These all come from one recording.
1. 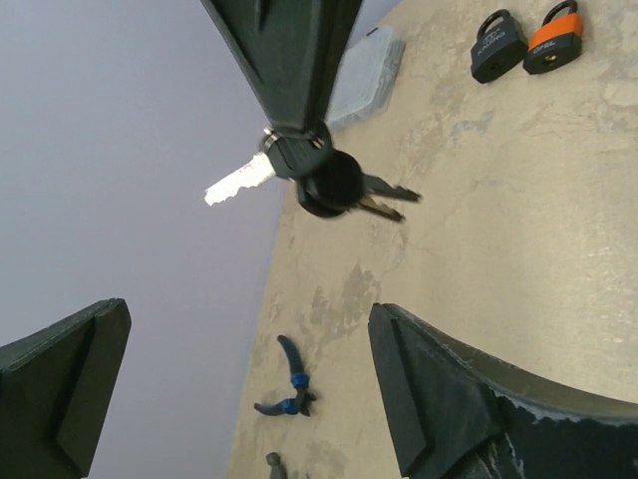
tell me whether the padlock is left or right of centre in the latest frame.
right
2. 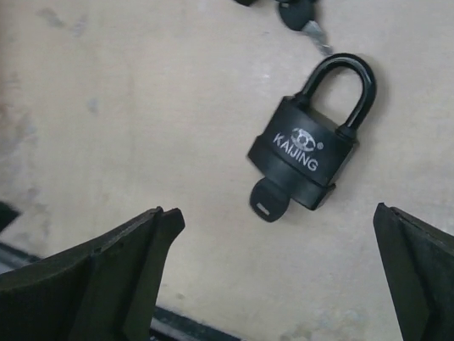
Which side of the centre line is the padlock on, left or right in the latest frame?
right
